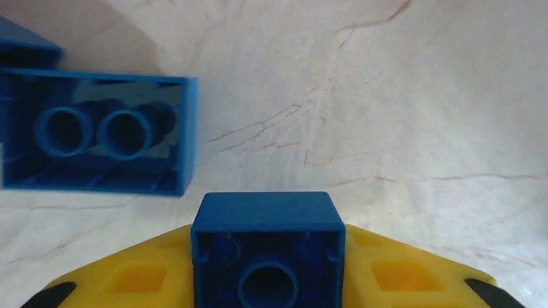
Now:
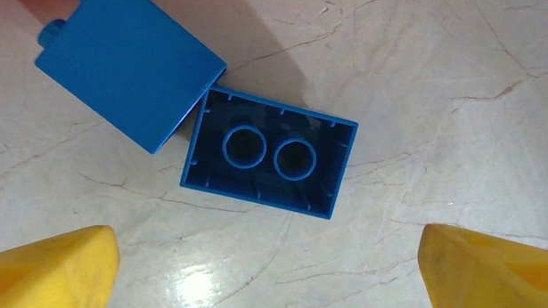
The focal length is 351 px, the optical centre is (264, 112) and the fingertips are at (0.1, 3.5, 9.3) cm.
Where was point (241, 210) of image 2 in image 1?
[119, 204]
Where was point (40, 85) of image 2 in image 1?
out of view
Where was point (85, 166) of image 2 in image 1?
out of view
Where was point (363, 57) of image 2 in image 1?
[216, 4]
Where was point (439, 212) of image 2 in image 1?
[353, 167]
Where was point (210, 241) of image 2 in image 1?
[96, 244]
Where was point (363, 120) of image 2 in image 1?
[234, 77]
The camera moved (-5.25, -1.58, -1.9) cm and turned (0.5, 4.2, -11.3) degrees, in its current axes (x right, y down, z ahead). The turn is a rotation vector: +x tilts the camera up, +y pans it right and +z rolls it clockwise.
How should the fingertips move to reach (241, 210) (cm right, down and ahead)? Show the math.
Match in image 1: (119, 204)
Lens distortion: small
With the camera's turn undone = (119, 204) rotated by (-0.5, -4.2, 11.3) degrees = (71, 177)
Shift in x = 71 - 241 = -170 px
Pixels from centre = 71 - 264 = -193 px
Depth = (focal length * move right - pixels from centre * move ahead) / shift = (351 * (-5.25) - (-193) * (-1.9)) / (-170) = (-1842.75 - 366.7) / (-170) = -2209.45 / (-170) = 13.0 cm
Right of the camera = (x - centre x) * depth / focal length = (241 - 264) * 13.0 / 351 = -0.9 cm
Down from the camera = (y - centre y) * depth / focal length = (210 - 112) * 13.0 / 351 = 3.6 cm
Offset = (right, down, depth) - fingertips = (-0.9, 3.6, 13.0) - (0.1, 3.5, 9.3) = (-1.0, 0.1, 3.7) cm
Would the fingertips close on that exact spot? no
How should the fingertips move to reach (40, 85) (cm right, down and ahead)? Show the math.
Match in image 1: out of view, so can't triangulate
Depth ≈ 11.8 cm
Right of the camera = (x - centre x) * depth / focal length = (40 - 264) * 11.8 / 351 = -7.5 cm
Down from the camera = (y - centre y) * depth / focal length = (85 - 112) * 11.8 / 351 = -0.9 cm
Offset = (right, down, depth) - fingertips = (-7.5, -0.9, 11.8) - (0.1, 3.5, 9.3) = (-7.6, -4.4, 2.5) cm
Would the fingertips close on that exact spot? no
